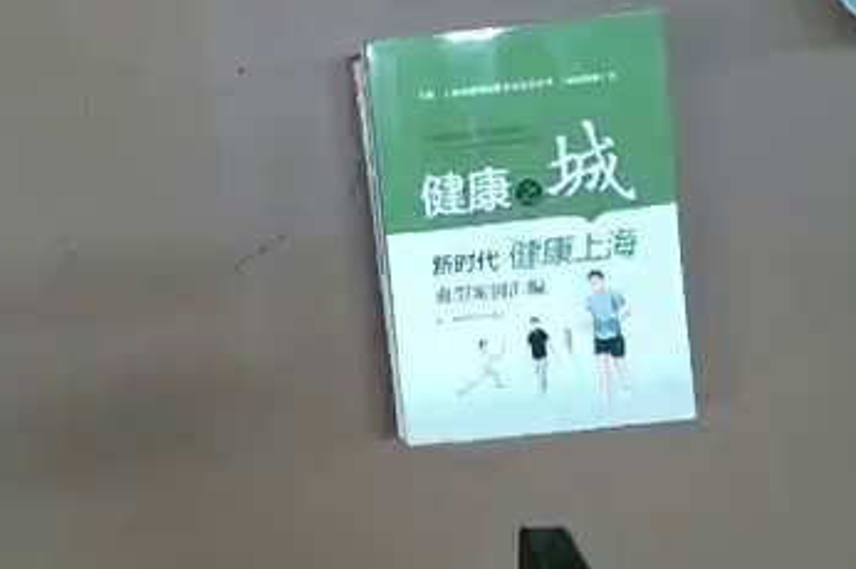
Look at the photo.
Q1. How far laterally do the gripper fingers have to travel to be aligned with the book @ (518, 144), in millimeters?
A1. Right by 135 millimeters.

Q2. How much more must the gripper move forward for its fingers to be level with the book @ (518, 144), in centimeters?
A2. 40.8 centimeters.

